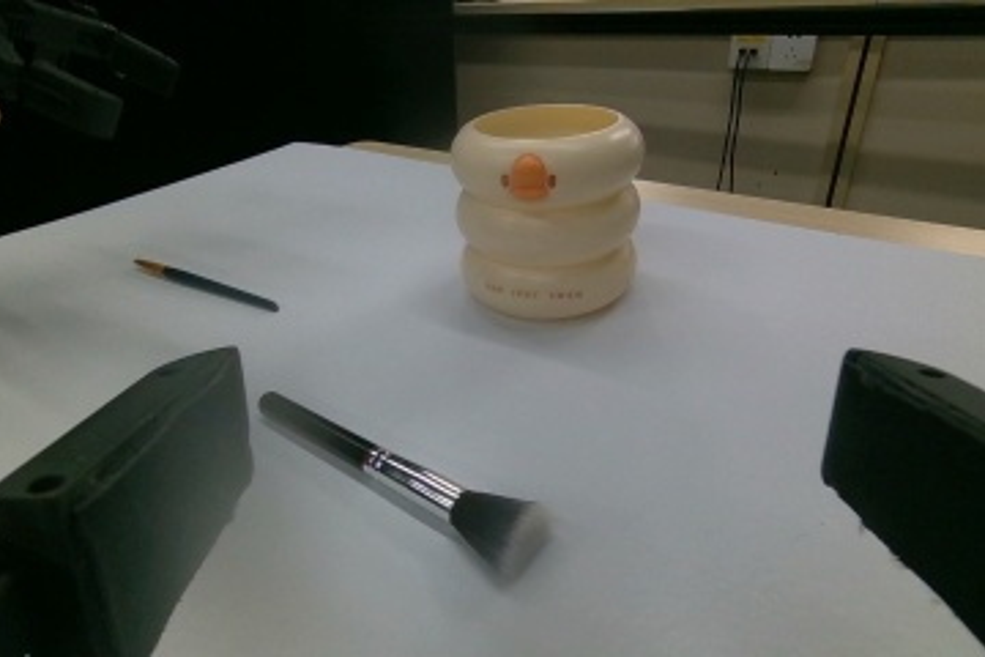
Q1. width of the cup? Tell me briefly.
A1. Just about 0.096 m.

Q2. Which is farther away in this picture, the cup or the thick brush? Answer in a sentence.
A2. That would be the cup.

